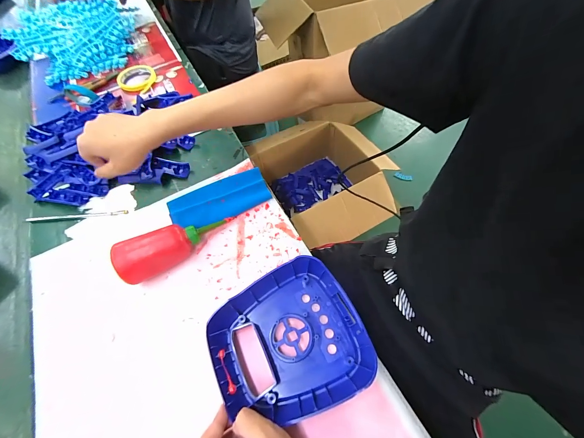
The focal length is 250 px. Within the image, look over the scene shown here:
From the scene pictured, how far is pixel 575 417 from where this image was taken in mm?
252

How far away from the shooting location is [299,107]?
13.75 inches

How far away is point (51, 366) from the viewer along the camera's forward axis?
34.7cm

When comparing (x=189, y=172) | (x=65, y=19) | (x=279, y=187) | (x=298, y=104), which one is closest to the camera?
(x=298, y=104)

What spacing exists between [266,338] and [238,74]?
1104 millimetres

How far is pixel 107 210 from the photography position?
18.21 inches

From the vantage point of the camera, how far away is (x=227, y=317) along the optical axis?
337 millimetres

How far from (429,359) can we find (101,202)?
0.64 metres

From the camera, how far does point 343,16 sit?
96.1 cm

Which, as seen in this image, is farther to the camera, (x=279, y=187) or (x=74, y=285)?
(x=279, y=187)

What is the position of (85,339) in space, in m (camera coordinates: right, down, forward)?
(-0.291, 0.171, 0.359)

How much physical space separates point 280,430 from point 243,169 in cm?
39.5

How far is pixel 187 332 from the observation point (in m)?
0.35

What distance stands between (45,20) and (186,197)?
70.4cm

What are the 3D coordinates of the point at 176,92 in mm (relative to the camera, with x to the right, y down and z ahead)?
(-277, -303, 606)

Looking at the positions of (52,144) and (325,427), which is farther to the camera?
(52,144)

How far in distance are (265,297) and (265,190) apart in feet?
0.61

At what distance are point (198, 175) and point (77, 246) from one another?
9.14 inches

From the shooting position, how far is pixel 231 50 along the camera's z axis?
1.00m

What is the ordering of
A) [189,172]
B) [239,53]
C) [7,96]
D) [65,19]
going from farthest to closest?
[239,53]
[7,96]
[65,19]
[189,172]

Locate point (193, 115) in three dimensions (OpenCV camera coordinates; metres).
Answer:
(-0.127, -0.135, 0.329)

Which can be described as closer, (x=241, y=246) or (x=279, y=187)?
(x=241, y=246)

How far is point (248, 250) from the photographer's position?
407mm
